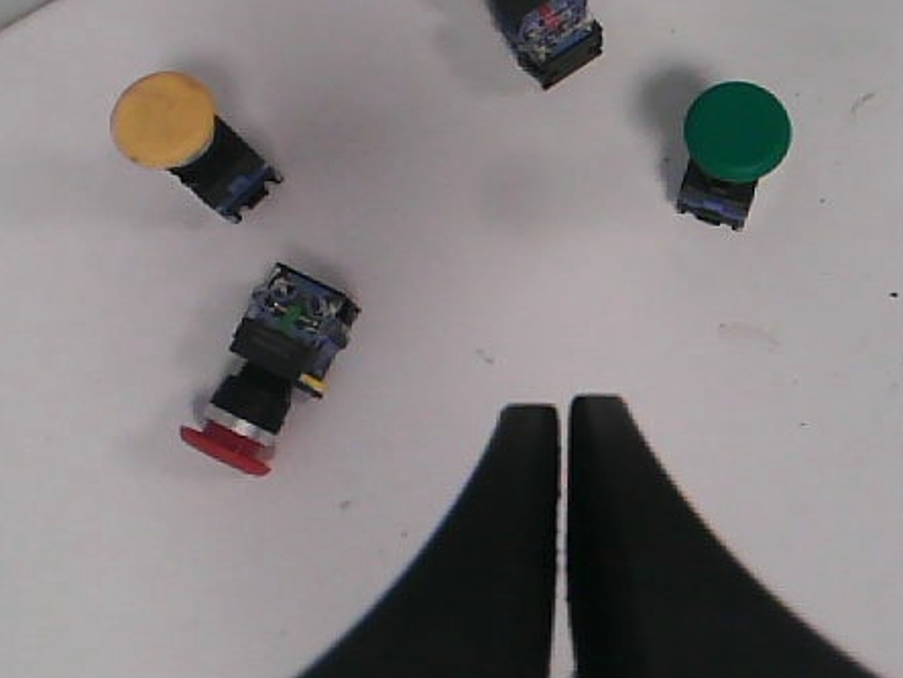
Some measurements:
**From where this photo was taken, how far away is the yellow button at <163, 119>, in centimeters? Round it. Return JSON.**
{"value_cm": 37}

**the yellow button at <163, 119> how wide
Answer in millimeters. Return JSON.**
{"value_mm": 37}

